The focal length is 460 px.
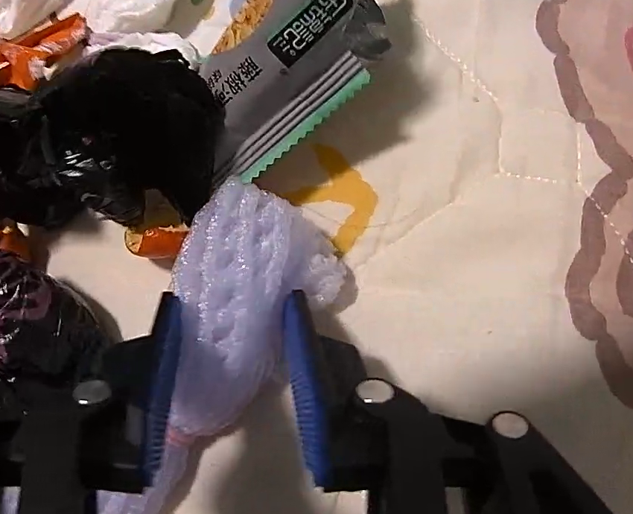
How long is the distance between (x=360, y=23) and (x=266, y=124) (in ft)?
0.13

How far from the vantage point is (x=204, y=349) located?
0.11 metres

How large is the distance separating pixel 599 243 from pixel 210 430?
0.12 meters

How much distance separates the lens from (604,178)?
0.12 meters

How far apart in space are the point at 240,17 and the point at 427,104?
66 mm

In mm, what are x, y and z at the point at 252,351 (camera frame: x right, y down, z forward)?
(-16, 25, 116)

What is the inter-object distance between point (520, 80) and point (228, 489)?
15.6cm

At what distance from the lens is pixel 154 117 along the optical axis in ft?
0.38

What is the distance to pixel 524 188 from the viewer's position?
0.12 metres

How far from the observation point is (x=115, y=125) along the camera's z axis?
0.386 feet

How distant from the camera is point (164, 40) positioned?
164 millimetres

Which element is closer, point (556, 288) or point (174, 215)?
point (556, 288)

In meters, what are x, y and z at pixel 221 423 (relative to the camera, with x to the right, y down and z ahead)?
(-0.025, 0.048, 0.123)

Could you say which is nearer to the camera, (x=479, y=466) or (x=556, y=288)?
(x=479, y=466)

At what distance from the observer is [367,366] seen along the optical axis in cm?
12.5

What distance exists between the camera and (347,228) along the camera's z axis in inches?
5.40

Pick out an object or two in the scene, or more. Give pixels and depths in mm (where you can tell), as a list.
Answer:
- grey snack packet (290,41): 109 mm
- pale lilac foam net (246,272)

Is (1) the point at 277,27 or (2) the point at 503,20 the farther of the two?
(2) the point at 503,20
